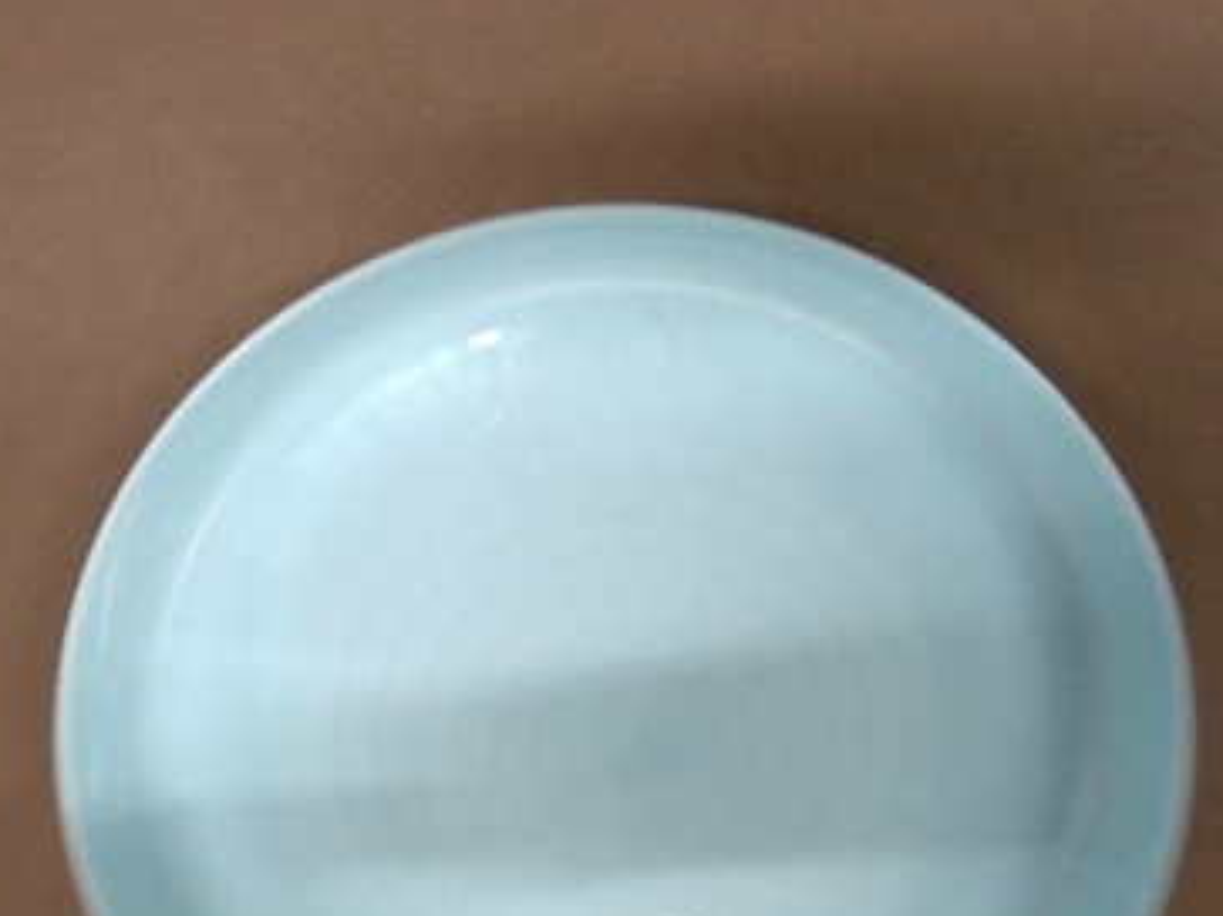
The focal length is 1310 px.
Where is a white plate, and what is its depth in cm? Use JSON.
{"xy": [621, 567], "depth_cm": 21.7}
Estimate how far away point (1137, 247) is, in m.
0.208
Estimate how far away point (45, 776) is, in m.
0.234
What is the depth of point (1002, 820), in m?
0.228
